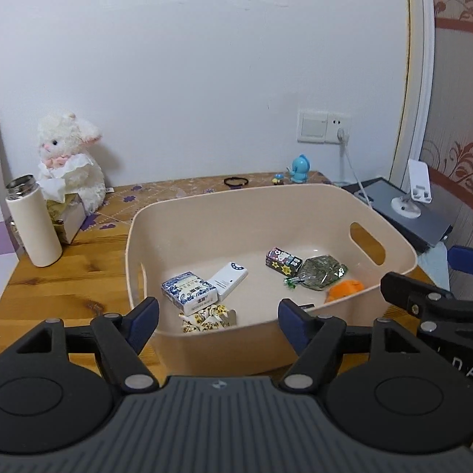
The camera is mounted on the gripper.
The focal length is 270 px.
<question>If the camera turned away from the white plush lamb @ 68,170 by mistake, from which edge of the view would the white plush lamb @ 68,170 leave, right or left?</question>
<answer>left</answer>
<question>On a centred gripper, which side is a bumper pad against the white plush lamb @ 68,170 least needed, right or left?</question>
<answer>right</answer>
